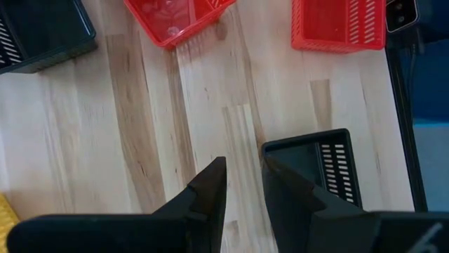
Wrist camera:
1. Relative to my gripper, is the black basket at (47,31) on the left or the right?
left
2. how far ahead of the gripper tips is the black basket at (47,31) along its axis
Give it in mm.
209
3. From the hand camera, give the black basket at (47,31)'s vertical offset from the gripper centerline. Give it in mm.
74 up
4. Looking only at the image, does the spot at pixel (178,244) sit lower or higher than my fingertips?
lower
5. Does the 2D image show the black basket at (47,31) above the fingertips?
yes
